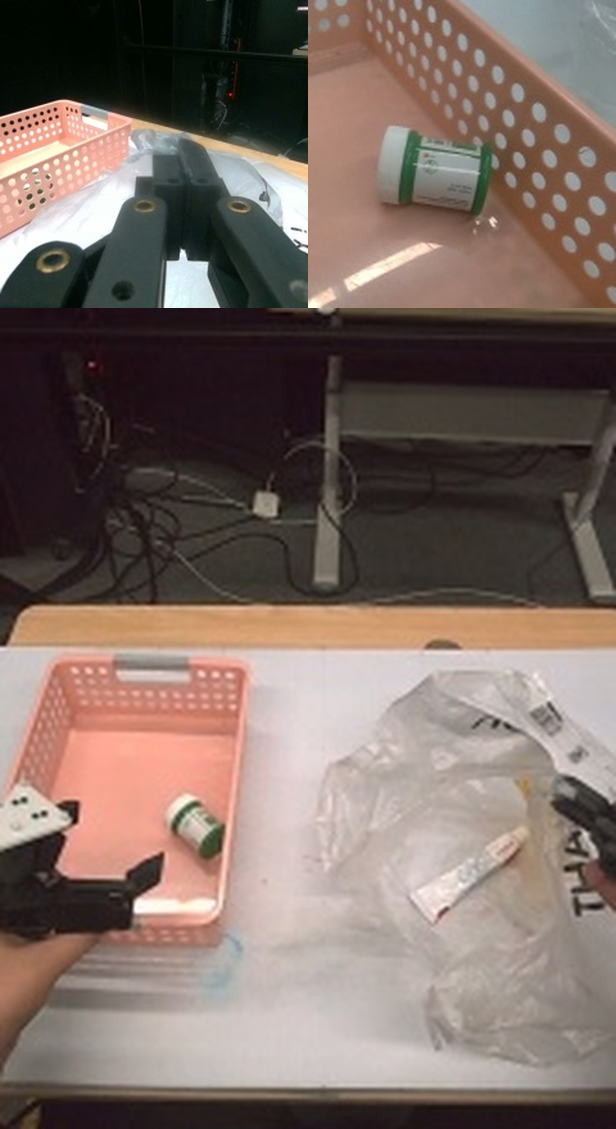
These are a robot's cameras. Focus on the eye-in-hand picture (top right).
Operator: camera to the pink basket @ 349,271 distance pls
(1) 101.4 centimeters
(2) 18.9 centimeters
(3) 33.1 centimeters
(4) 58.0 centimeters
Robot: 2
Operator: What's the additional depth of point 349,119 compared with point 349,242?
(1) 11.9 centimeters
(2) 5.8 centimeters
Robot: 2
Operator: In this picture, how far from the camera is point 401,303?
(1) 18.2 centimeters
(2) 12.5 centimeters
Robot: 1
Operator: Which has the larger depth value, point 563,293 or point 405,114?
(1) point 405,114
(2) point 563,293
Robot: 1
Operator: Of the two, point 329,126 and point 601,296, which one is farther back?
(1) point 601,296
(2) point 329,126
Robot: 2
